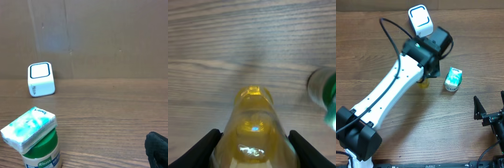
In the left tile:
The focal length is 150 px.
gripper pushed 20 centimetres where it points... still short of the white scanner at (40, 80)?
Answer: yes
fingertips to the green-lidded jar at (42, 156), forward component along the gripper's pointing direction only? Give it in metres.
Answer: ~0.093 metres
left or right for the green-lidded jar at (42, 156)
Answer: left
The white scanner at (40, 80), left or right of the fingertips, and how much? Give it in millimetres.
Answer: left 117 millimetres
